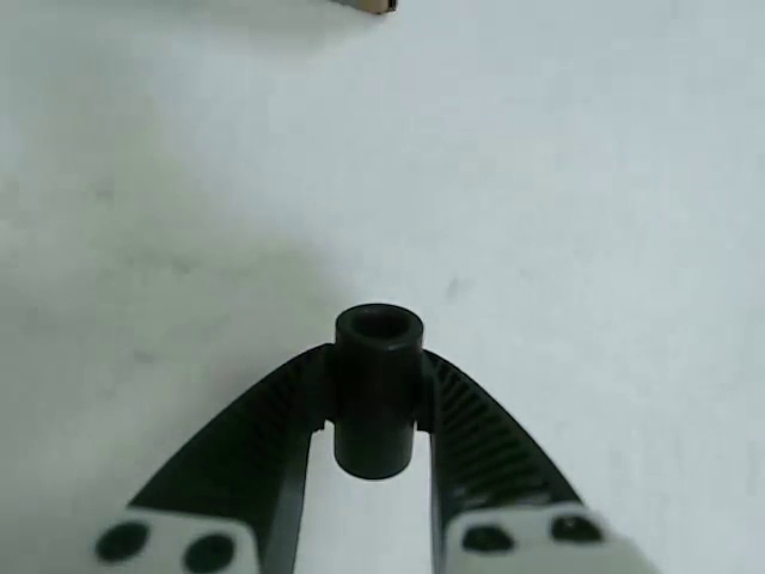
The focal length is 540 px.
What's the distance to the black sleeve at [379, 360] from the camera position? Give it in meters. 0.115 meters or so.
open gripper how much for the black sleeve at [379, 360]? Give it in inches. Around 0.8 inches across.
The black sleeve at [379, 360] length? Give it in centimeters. Probably 4.2 centimeters.
